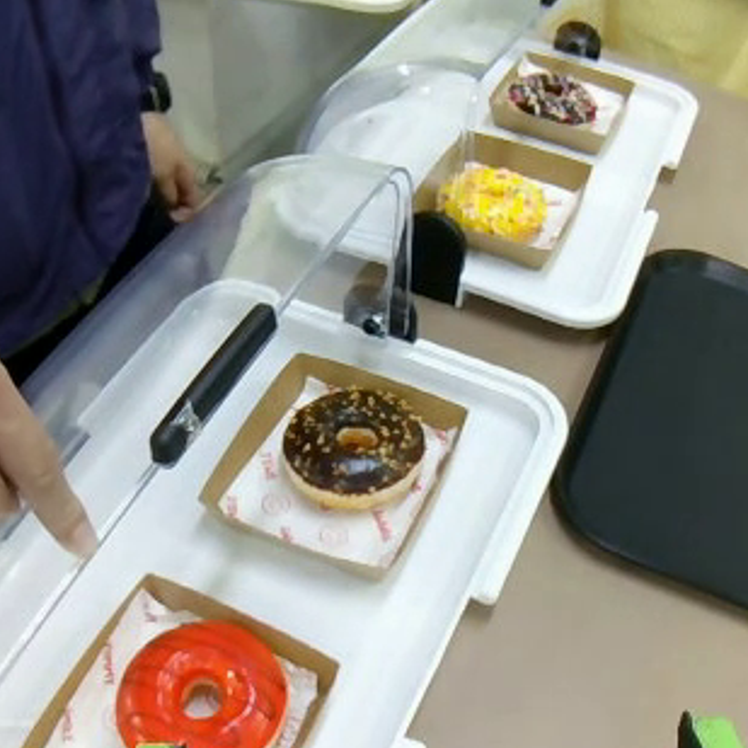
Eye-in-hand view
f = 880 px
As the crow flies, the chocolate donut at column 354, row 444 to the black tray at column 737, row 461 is twenty-nine centimetres.
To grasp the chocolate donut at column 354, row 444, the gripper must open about nine centimetres.
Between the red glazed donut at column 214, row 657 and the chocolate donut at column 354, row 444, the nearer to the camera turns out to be the red glazed donut.
